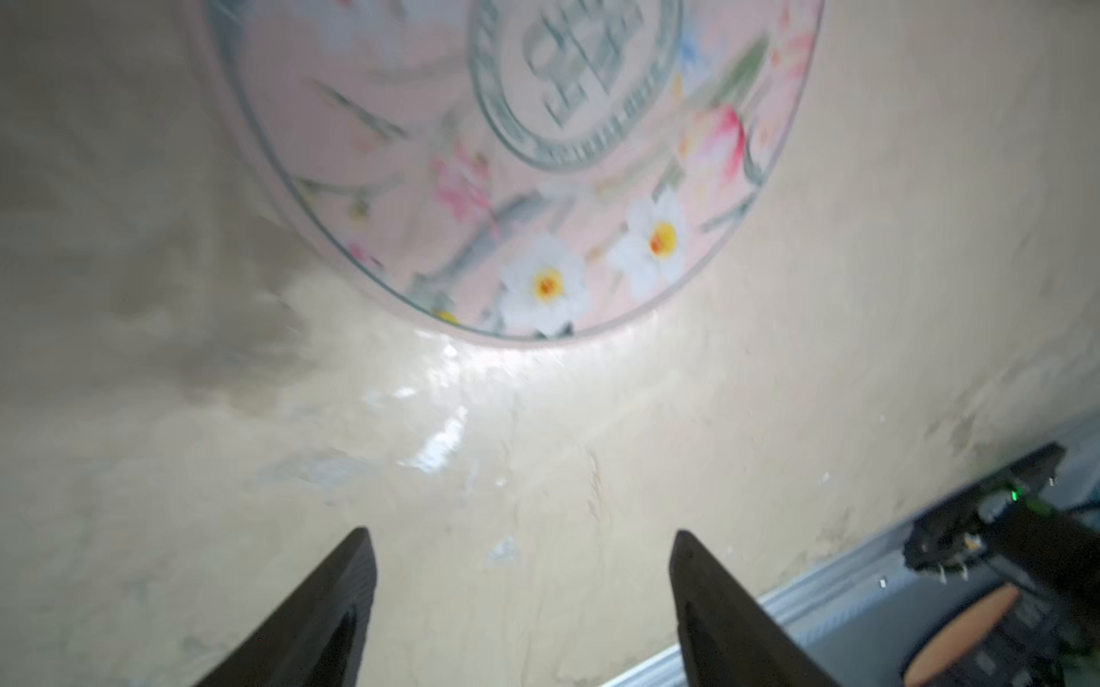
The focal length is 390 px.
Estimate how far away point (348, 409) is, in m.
0.127
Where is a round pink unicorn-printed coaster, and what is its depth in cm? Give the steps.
Pixel: (521, 158)
Edge pixels: (257, 171), (769, 171)
Apparent size = 769 - 257 = 512 px
Actual size ≈ 16.2 cm
Distance = focal length · actual size / apparent size = 390 · 16.2 / 512 = 12.3 cm
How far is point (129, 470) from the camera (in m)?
0.113
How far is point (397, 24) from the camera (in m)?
0.091
